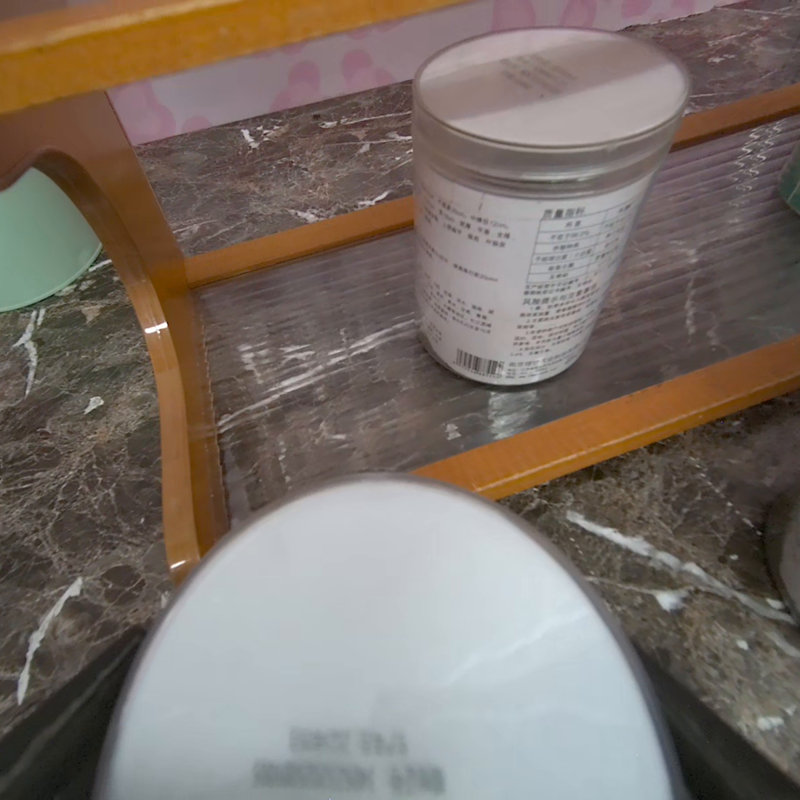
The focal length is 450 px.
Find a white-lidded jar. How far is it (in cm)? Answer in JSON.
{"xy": [548, 112], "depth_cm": 13.0}
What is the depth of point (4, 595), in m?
0.187
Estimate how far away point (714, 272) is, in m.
0.249
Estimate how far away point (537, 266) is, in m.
0.152
